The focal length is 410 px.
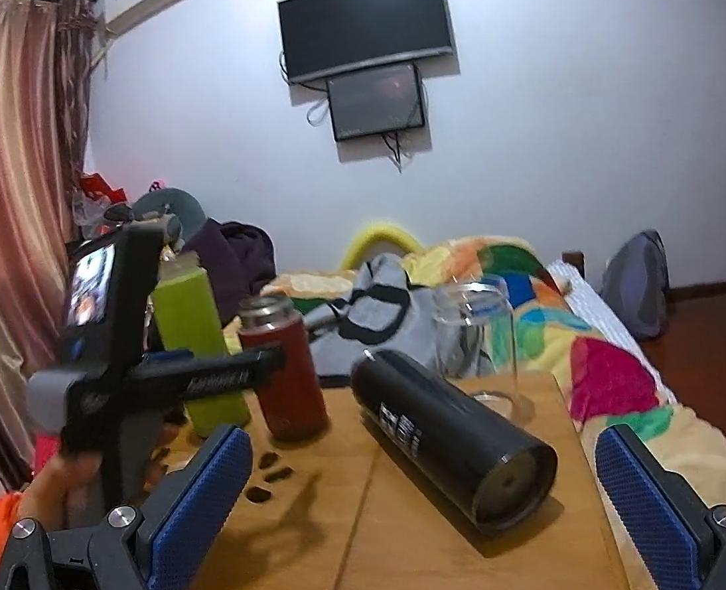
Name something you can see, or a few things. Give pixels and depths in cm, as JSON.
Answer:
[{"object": "black flask", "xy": [455, 438], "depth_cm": 22.6}]

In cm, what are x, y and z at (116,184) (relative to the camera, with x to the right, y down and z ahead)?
(-148.9, -66.3, 207.1)

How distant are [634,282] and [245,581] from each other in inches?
70.21

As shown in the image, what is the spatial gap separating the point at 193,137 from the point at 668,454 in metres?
2.23

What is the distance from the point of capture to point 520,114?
1.60 metres

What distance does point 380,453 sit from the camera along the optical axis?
319 millimetres

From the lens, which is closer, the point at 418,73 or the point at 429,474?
the point at 429,474

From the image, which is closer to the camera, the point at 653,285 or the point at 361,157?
the point at 653,285

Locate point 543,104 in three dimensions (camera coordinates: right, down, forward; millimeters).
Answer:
(771, -862, 1556)

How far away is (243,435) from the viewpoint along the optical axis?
0.365 ft

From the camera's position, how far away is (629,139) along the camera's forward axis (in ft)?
4.97

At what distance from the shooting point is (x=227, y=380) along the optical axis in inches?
8.98

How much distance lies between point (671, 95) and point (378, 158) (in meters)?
1.48

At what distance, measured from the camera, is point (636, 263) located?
4.818 feet

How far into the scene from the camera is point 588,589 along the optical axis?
5.93 inches

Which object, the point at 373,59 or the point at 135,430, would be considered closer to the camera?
the point at 135,430

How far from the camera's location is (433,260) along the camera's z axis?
1090 mm

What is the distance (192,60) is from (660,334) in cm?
267.6
